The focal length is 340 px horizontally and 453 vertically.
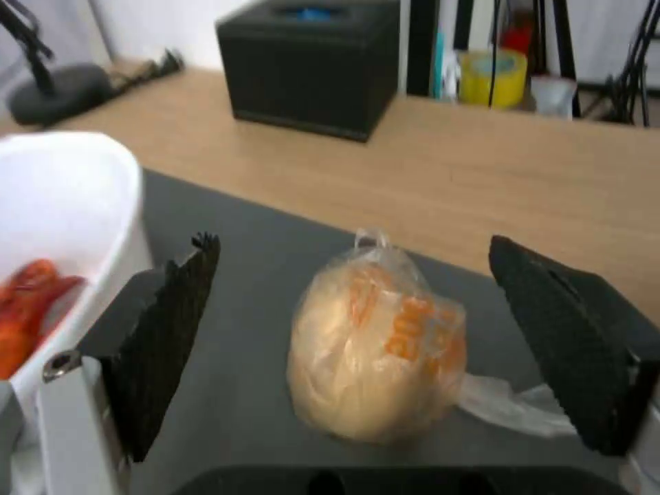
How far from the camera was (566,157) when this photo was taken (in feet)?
1.044

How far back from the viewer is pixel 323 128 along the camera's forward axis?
38.5 cm

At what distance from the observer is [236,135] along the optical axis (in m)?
0.405

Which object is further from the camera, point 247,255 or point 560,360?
point 247,255

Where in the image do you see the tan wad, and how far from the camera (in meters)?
[375, 350], 0.160 meters

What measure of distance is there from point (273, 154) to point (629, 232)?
0.321m

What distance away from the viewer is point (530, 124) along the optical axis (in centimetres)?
35.9

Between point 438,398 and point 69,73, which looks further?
point 69,73

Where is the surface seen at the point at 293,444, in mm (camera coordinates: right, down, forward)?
(-21, 80, 184)

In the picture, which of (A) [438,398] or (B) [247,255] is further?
(B) [247,255]

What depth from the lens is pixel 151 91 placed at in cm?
50.1

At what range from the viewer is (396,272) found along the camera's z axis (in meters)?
0.180

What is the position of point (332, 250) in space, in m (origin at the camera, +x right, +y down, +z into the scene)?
(0.001, 0.000, 0.269)

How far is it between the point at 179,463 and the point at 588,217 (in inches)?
12.63

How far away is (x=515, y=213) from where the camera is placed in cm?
27.8

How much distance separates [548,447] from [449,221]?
5.66 inches

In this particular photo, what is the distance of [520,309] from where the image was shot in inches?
4.23

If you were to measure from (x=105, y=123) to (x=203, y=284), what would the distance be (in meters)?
0.444
